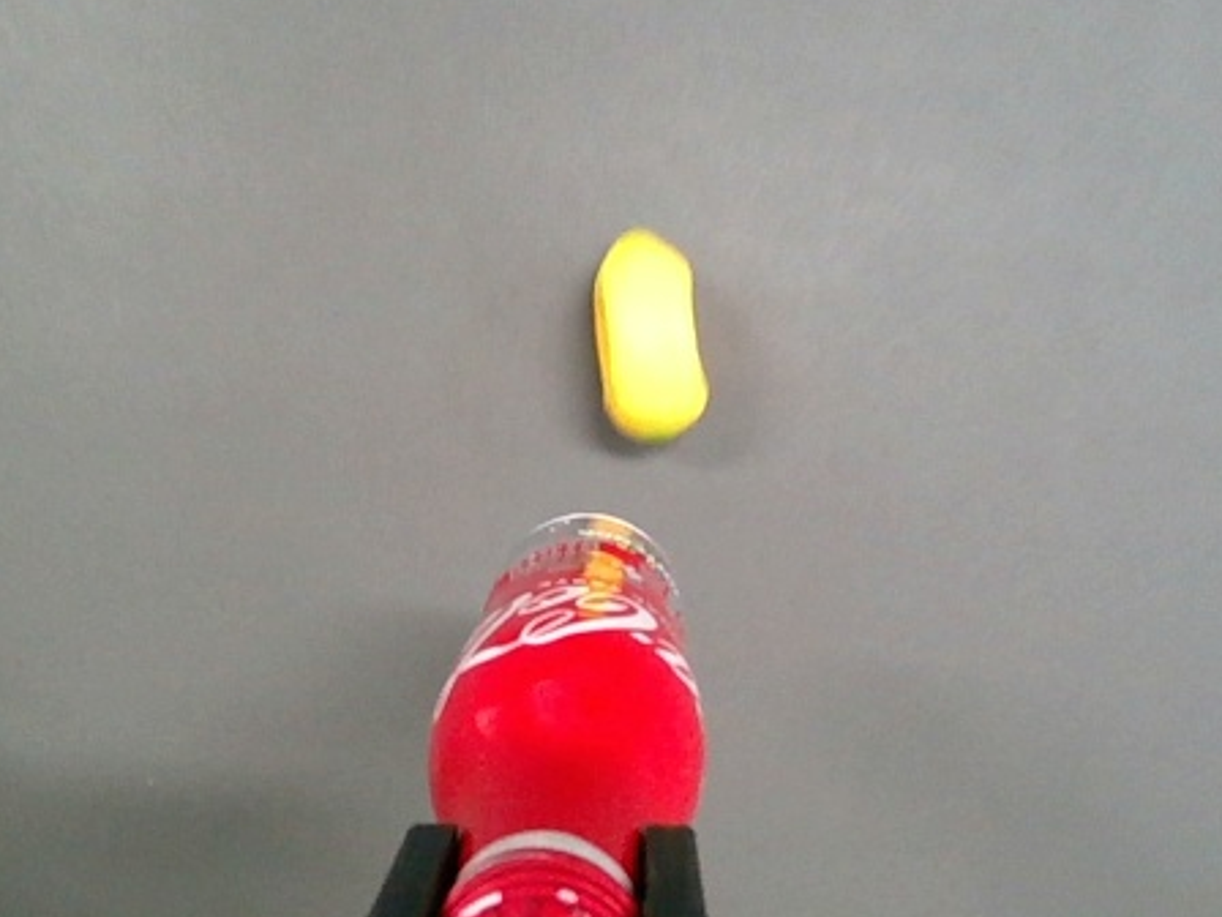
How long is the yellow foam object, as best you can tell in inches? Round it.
Around 3 inches long.
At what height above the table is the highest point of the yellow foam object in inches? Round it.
Its top is 2 inches up.
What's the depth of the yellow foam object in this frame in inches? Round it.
The yellow foam object sits about 17 inches away.
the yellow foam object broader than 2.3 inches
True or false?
false
